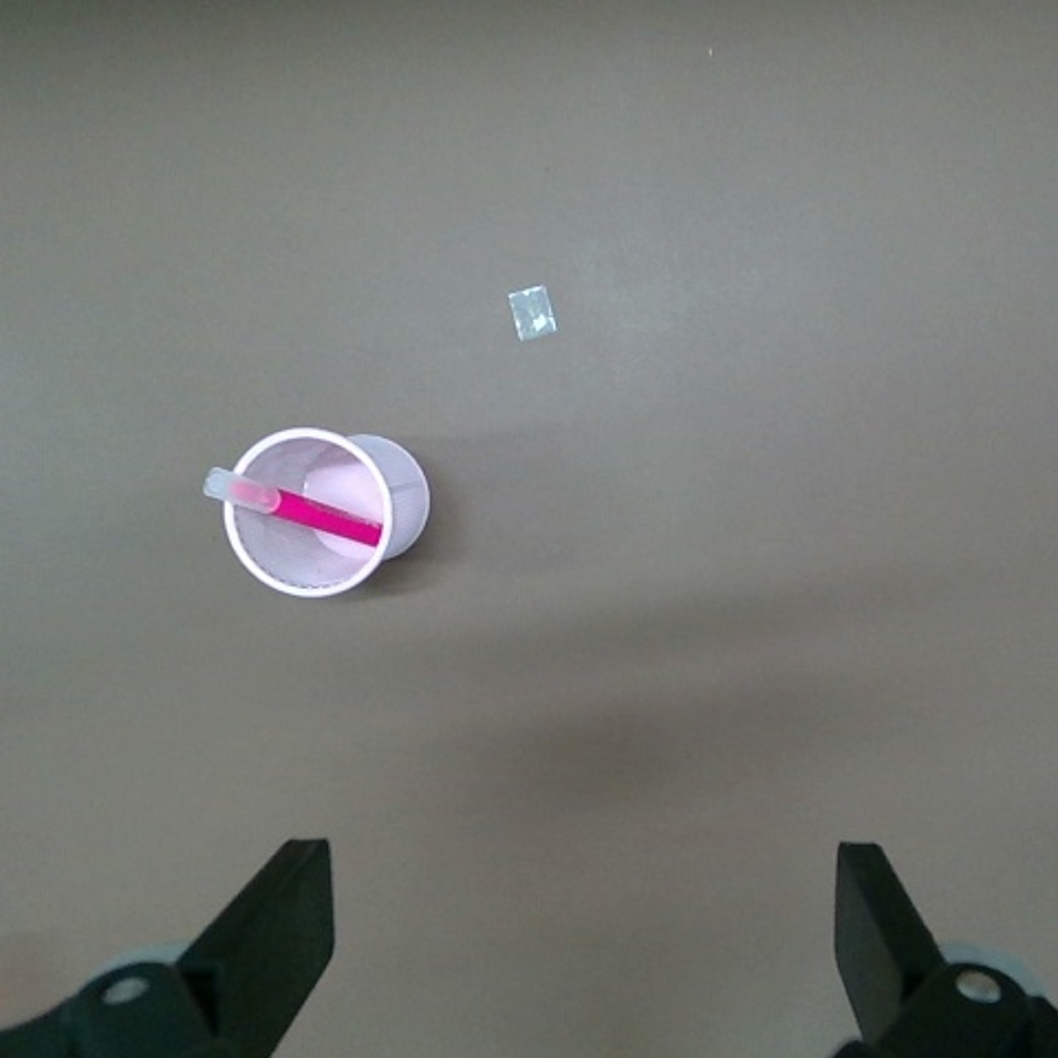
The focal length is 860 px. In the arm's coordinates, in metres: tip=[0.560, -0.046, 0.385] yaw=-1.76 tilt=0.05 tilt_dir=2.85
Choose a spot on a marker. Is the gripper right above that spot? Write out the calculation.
Marker: pixel (305, 512)
Going straight down, the gripper lands at: (629, 549)
Offset right in the picture ~ -0.178 m
Offset up in the picture ~ 0.036 m
Picture right, in the arm's axes = (cos(yaw), sin(yaw)) = (cos(-1.76), sin(-1.76)) = (-0.188, -0.982)
Picture up, in the arm's axes = (-sin(yaw), cos(yaw)) = (0.982, -0.188)
Move = offset right * picture right + offset up * picture up = -0.178 * (-0.188, -0.982) + 0.036 * (0.982, -0.188) = (0.069, 0.168) m
Goal = tip + move = (0.560, -0.046) + (0.069, 0.168) = (0.629, 0.122) m
Distance to move = sqrt(0.069**2 + 0.168**2) = 0.182 m
Lined up (within 0.02 m)? 0.182 >= 0.02, so no
